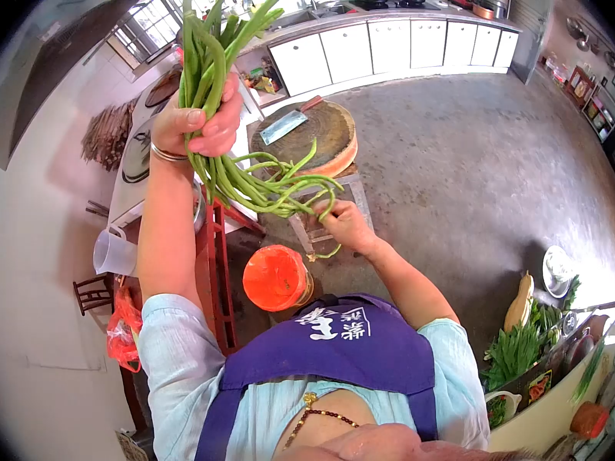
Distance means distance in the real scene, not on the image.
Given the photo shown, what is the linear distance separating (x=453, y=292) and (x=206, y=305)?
1.28m

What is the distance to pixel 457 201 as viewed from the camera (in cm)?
134.0

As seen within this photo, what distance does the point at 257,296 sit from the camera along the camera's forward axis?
3.789 feet

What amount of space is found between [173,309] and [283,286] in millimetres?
1073

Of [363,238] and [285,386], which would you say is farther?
[363,238]

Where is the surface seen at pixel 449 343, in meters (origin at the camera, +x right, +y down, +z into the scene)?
(0.201, 0.156, 0.261)

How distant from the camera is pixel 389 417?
6.31 inches

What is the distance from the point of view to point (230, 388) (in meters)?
0.20

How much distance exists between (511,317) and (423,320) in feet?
3.93

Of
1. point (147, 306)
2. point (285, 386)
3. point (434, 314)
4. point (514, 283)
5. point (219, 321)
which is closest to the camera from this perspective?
point (285, 386)

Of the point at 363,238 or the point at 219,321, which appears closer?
the point at 363,238

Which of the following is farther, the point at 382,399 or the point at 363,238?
the point at 363,238

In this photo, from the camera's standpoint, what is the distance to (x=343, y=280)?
4.590ft

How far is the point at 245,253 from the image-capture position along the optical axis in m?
1.73

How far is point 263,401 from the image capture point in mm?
188

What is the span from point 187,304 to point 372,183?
1462 mm

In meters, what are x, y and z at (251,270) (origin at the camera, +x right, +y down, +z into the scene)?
(-0.287, 0.201, 1.175)

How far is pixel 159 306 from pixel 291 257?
34.92 inches

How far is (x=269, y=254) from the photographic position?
116.4 cm

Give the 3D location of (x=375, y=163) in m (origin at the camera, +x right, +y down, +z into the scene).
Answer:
(0.484, -0.484, 1.602)

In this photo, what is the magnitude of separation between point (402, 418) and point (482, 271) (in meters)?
1.41

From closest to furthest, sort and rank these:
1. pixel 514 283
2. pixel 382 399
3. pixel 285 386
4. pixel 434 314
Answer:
pixel 382 399 < pixel 285 386 < pixel 434 314 < pixel 514 283

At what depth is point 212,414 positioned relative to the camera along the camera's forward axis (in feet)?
0.54
